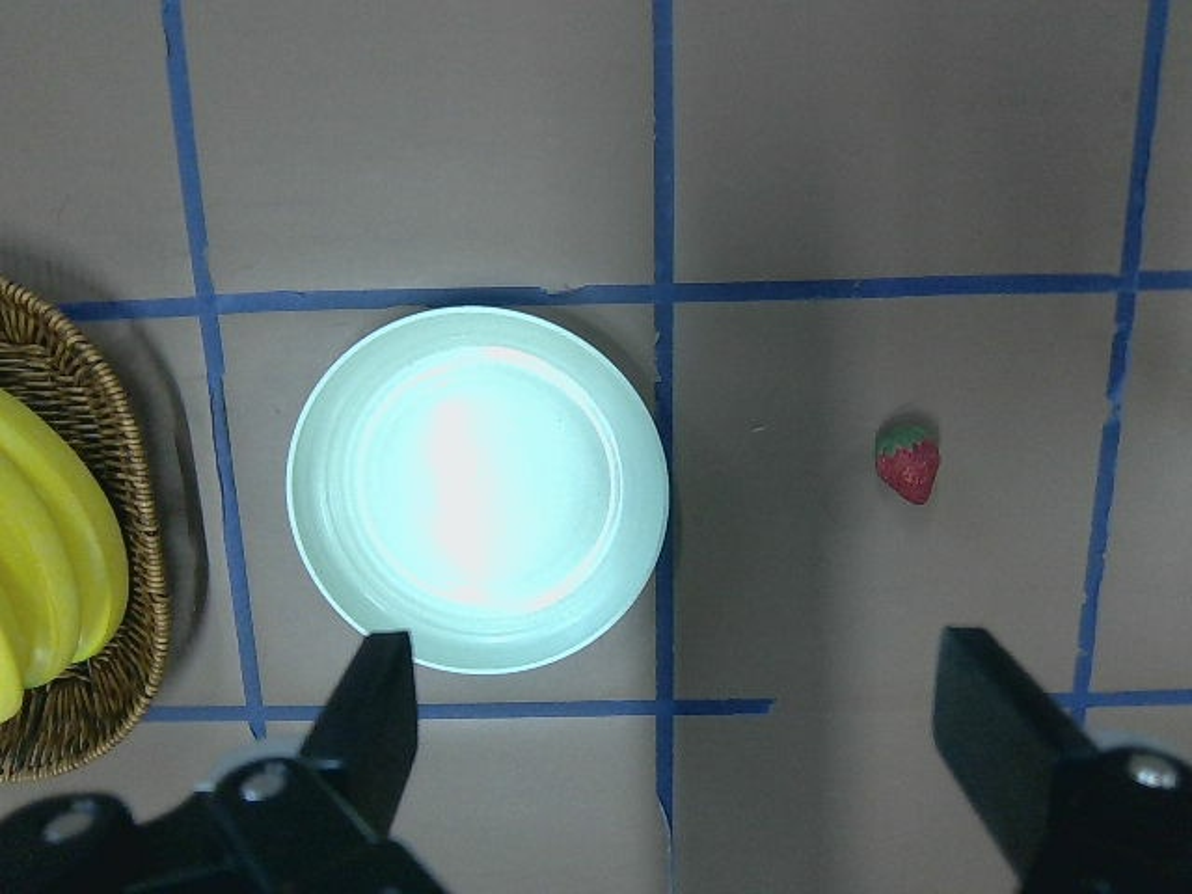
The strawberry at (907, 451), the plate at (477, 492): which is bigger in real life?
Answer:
the plate
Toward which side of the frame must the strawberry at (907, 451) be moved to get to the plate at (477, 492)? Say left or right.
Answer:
left
